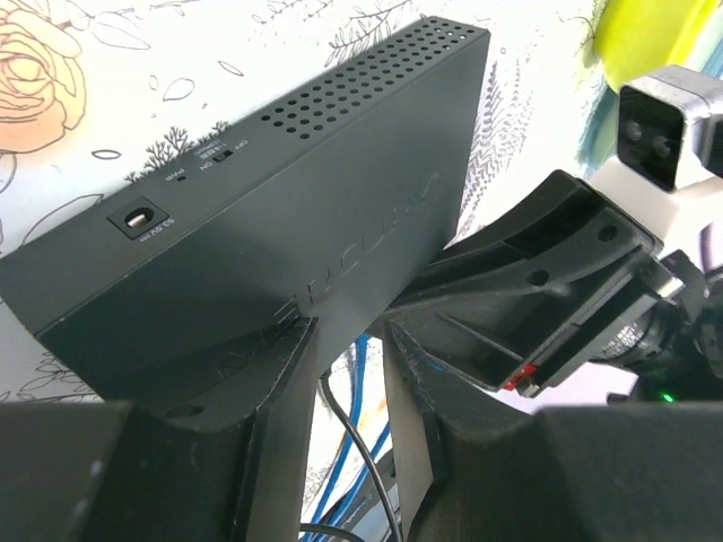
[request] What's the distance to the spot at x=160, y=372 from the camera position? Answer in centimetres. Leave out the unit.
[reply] 10.5
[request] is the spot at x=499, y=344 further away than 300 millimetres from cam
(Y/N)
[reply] N
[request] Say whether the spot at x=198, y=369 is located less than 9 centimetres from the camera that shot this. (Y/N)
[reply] N
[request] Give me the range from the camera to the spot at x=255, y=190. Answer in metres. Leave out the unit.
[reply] 0.102
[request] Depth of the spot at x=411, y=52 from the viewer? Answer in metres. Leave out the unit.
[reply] 0.142
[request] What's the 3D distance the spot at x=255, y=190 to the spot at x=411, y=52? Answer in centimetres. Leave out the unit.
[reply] 7.7
